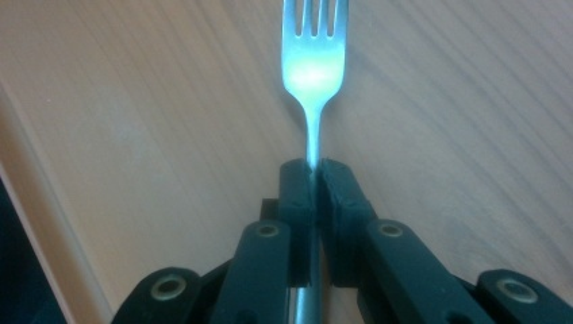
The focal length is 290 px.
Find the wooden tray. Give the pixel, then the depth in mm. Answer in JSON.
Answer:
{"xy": [154, 101], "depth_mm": 136}

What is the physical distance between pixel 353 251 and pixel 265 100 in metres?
0.076

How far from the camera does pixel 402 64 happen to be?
117 mm

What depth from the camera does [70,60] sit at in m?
0.145

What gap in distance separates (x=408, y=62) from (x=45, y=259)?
173 mm

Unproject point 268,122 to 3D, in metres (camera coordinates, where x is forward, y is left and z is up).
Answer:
(0.126, 0.008, 0.017)

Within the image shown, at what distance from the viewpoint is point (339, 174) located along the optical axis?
0.087 metres

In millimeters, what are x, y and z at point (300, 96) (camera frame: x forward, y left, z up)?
(95, -5, 21)

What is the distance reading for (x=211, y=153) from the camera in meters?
0.129

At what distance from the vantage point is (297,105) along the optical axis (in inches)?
4.88

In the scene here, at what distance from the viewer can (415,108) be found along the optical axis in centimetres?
11.5

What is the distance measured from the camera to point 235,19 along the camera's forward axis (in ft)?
0.429

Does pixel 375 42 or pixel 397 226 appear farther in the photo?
pixel 375 42

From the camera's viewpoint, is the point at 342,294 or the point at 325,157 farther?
the point at 325,157

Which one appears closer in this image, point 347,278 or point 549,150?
point 347,278

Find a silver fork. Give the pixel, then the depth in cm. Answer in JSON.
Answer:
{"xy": [311, 64], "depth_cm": 9.4}

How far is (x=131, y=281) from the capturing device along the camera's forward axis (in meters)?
0.132

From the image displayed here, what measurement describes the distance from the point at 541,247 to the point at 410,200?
0.047m

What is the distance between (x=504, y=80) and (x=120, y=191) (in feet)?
0.548
